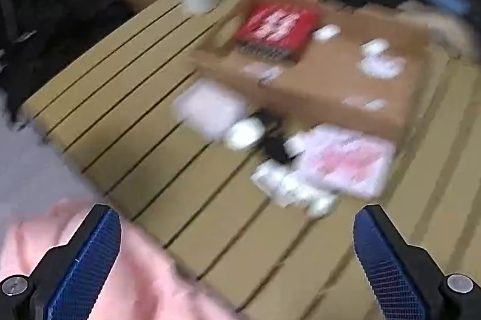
Select the object that is smaller in real life: the shallow cardboard box @ x=322, y=74 or the red packet @ x=279, y=30. Answer in JSON. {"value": "red packet"}
Hey, the place where the red packet @ x=279, y=30 is: how would the shallow cardboard box @ x=322, y=74 have to move to get there, in the camera's left/right, up/down and forward/back? I need it in mm. Use signs: + is right and down and forward. Answer in JSON. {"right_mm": -64, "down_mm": -73, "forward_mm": 28}
